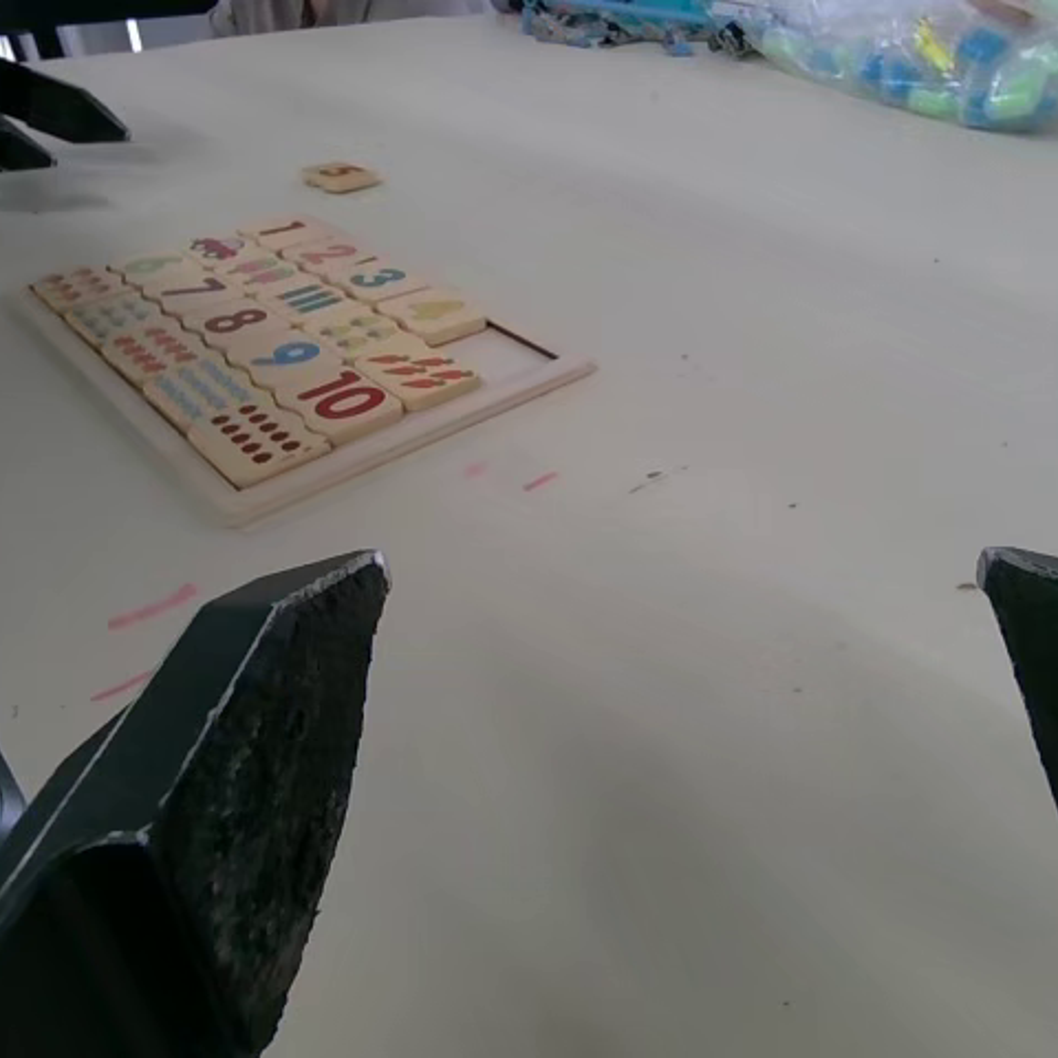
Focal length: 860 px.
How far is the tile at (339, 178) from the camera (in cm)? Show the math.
Physical size: about 3.8 cm
Edge pixels: (303, 178), (378, 178)
Size in pixels = 378 - 303 = 75 px
Distance from the camera = focal length * physical size / size in pixels = 860 * 3.8 / 75 = 43.6 cm
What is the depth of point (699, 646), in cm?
18.6
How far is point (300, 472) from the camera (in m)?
0.234
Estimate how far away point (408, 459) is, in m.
0.241
